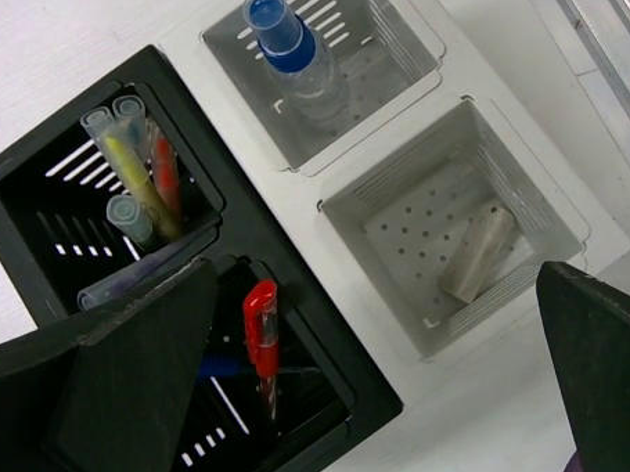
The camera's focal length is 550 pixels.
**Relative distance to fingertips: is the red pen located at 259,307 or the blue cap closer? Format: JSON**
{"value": "red pen"}

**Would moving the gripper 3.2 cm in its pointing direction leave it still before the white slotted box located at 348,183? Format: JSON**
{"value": true}

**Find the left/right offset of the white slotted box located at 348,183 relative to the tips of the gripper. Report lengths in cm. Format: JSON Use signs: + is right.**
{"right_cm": -1.0}

